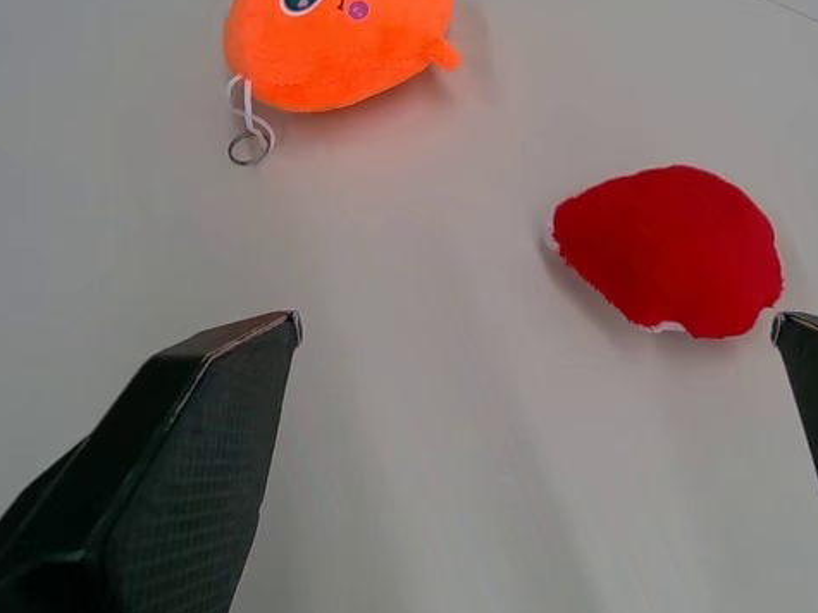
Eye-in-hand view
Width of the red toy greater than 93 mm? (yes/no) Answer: no
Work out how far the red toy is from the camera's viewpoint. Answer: The camera is 220 mm from the red toy.
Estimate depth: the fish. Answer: The fish sits about 259 mm away.
